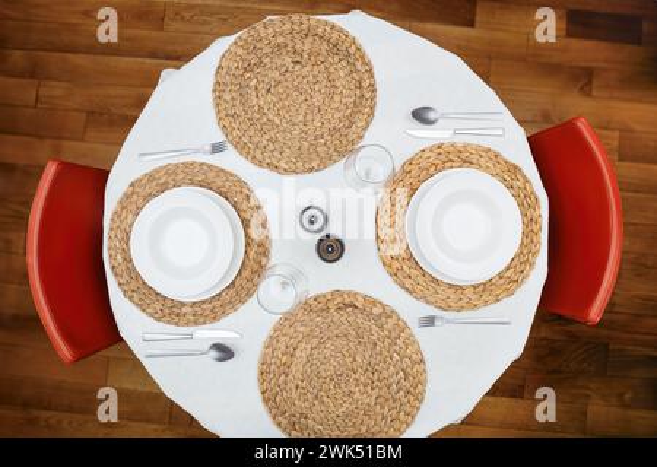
[INFO] the silver fork located at column 459, row 320 camera depth (metres): 2.1
[INFO] line length the silver fork located at column 459, row 320 to the silver knife located at column 190, row 334 (metres): 0.6
[INFO] true distance the woven placemat located at column 342, row 369 to the spot at pixel column 469, row 256 (metres): 0.4
[INFO] the silver knife located at column 190, row 334 camera depth (metres): 2.1
[INFO] depth at the spot at pixel column 142, row 240 (metres): 2.0
[INFO] distance the white dinner plate located at column 187, row 244 to the spot at pixel column 352, row 402 (metres): 0.5
[INFO] the spot at pixel column 510, row 184 depth estimate (metres): 2.1
